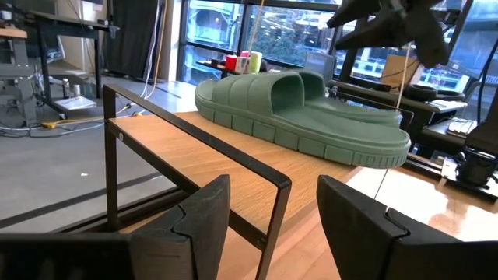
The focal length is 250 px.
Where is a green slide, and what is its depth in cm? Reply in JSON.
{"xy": [253, 103], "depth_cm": 23.2}
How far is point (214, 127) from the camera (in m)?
0.25
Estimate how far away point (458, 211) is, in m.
0.49
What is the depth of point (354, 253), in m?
0.07
